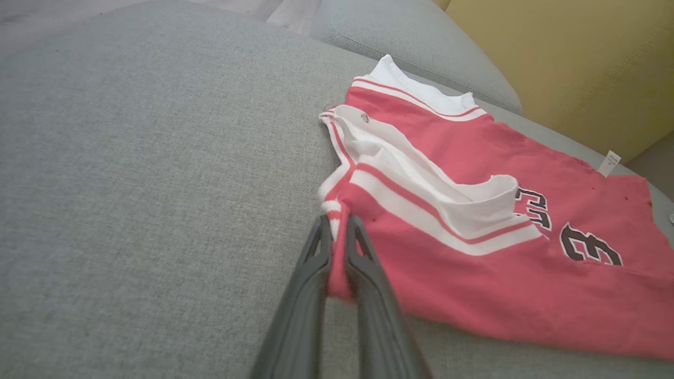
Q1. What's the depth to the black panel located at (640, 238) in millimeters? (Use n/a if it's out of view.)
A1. n/a

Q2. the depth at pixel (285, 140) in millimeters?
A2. 188 mm

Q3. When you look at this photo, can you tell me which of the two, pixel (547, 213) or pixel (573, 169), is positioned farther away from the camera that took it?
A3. Pixel (573, 169)

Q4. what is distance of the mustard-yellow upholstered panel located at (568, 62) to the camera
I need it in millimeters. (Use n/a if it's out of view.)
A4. 598 mm

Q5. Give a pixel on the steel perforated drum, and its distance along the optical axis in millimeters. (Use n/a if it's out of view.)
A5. n/a

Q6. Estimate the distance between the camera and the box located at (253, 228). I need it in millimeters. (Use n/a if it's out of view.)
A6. n/a

